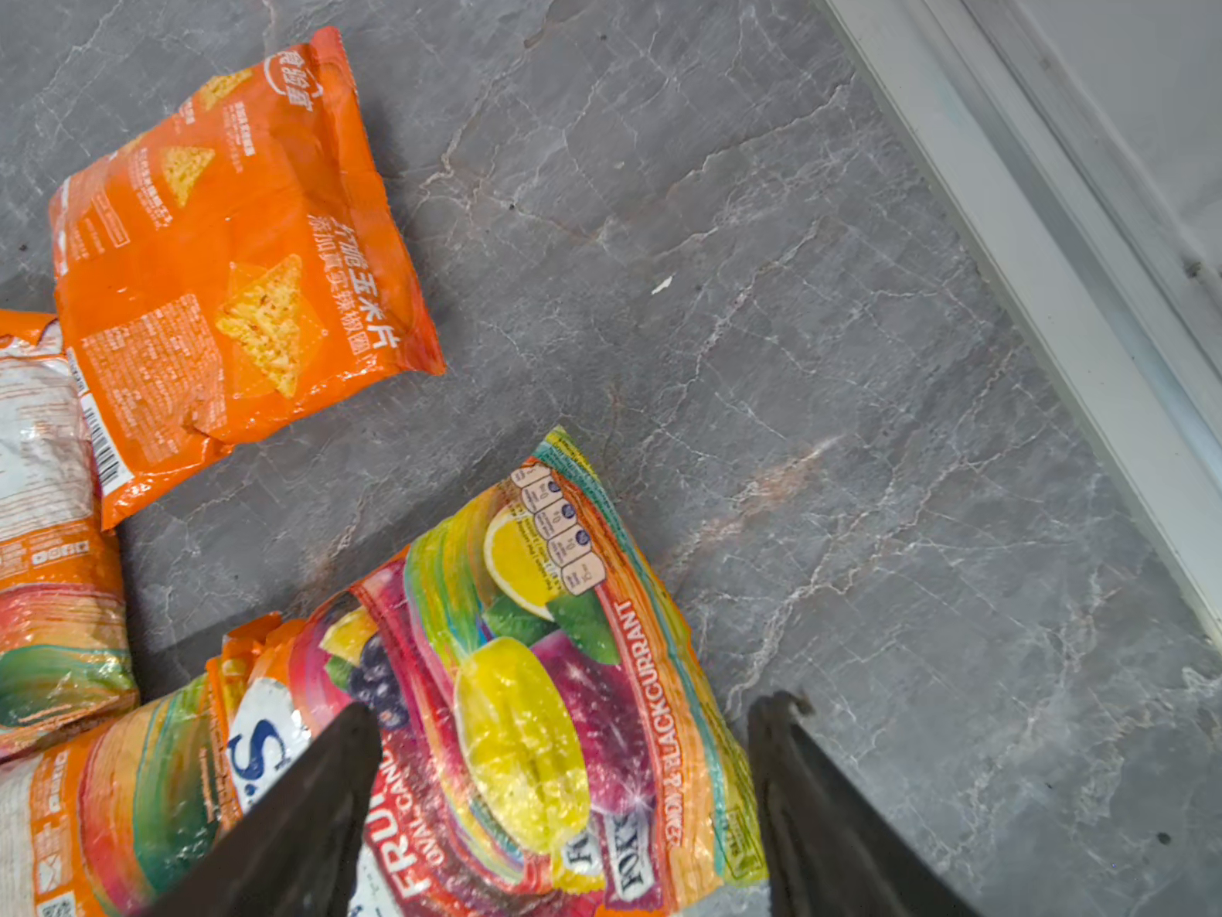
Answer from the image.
Width-wise, the yellow-orange packet at (241,303) comes in at 11.8 centimetres.
The yellow-orange packet at (241,303) appears at a camera distance of 17.5 centimetres.
